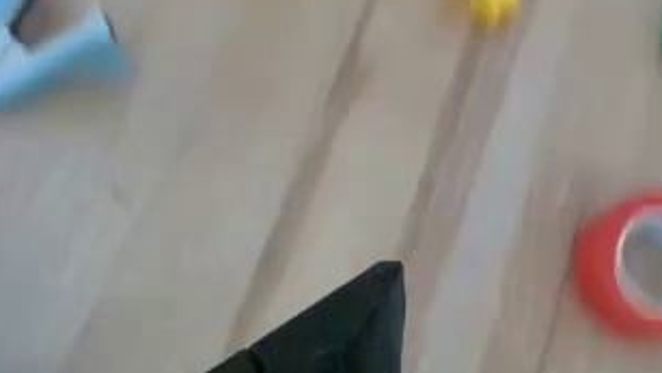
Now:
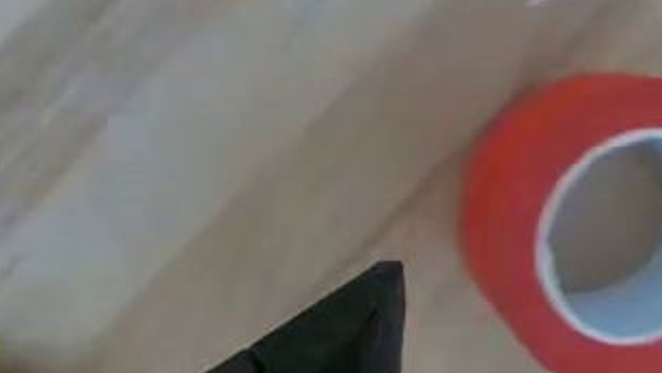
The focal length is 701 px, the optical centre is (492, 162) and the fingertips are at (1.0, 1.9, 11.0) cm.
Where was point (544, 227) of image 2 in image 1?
[617, 279]
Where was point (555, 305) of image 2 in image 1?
[638, 310]
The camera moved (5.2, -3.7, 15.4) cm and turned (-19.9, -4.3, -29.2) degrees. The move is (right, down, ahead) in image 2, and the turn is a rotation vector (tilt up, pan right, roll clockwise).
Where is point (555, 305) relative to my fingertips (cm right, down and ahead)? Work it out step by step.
In image 1: (638, 310)
Lens distortion: small
Without the rotation = (638, 310) rotated by (19.9, 4.3, 29.2) degrees = (657, 140)
Disparity in y = 140 - 305 = -165 px
Pixels from centre = 140 - 162 = -22 px
Depth = (focal length * move down - pixels from centre * move ahead) / disparity = (701 * (-3.7) - (-22) * 15.4) / (-165) = (-2593.7 - (-338.8)) / (-165) = -2254.9 / (-165) = 13.7 cm
Right of the camera = (x - centre x) * depth / focal length = (555 - 492) * 13.7 / 701 = 1.2 cm
Down from the camera = (y - centre y) * depth / focal length = (305 - 162) * 13.7 / 701 = 2.8 cm
Offset = (right, down, depth) - fingertips = (1.2, 2.8, 13.7) - (1.0, 1.9, 11.0) = (0.2, 0.9, 2.7) cm
Between the fingers? no
